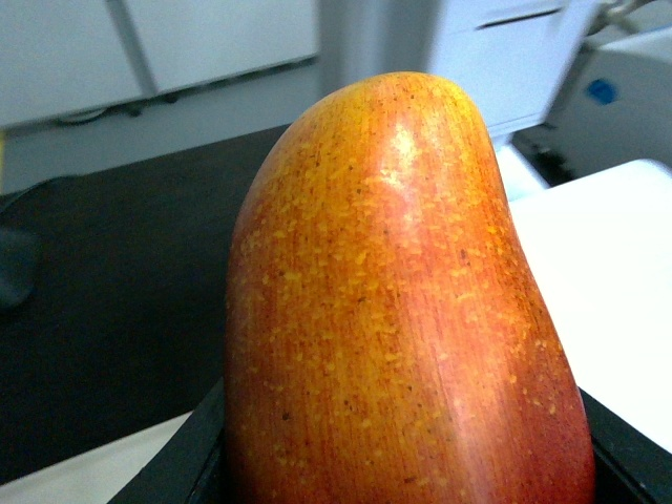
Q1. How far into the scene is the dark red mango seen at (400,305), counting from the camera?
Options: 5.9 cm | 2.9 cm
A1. 5.9 cm

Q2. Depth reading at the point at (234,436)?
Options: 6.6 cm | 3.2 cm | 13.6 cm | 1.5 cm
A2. 6.6 cm

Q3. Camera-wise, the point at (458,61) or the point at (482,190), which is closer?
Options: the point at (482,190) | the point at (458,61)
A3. the point at (482,190)

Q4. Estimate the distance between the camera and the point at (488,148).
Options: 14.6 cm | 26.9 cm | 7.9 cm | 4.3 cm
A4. 7.9 cm

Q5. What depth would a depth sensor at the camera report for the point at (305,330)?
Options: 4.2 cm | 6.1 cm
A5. 6.1 cm

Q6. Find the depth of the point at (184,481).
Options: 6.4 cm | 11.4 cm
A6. 6.4 cm

